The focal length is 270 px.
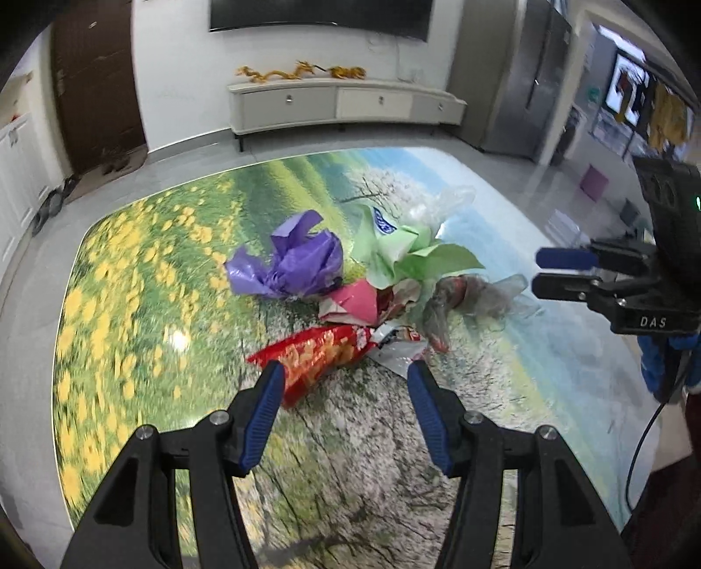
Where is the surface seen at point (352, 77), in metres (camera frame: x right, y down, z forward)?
(0.038, -1.473, 1.385)

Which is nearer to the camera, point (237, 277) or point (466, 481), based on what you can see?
point (466, 481)

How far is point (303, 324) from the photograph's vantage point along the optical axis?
18.2cm

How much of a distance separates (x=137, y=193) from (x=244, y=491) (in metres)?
1.613

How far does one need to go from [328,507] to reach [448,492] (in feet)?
0.231

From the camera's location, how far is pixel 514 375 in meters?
0.169

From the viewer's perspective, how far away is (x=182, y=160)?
1299 mm

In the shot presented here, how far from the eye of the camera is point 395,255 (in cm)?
14.7

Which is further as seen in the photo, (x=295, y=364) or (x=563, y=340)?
(x=563, y=340)

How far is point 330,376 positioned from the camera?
6.37 inches

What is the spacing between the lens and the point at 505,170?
5.564 feet

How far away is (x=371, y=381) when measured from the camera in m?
0.162

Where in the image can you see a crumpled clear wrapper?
(473, 290)

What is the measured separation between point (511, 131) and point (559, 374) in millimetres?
2525

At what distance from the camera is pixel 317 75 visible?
131.9 centimetres

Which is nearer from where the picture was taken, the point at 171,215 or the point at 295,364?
the point at 295,364

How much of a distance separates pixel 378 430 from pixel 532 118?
287.7 cm

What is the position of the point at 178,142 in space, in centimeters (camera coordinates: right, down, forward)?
(-112.5, -102.3, 132.2)
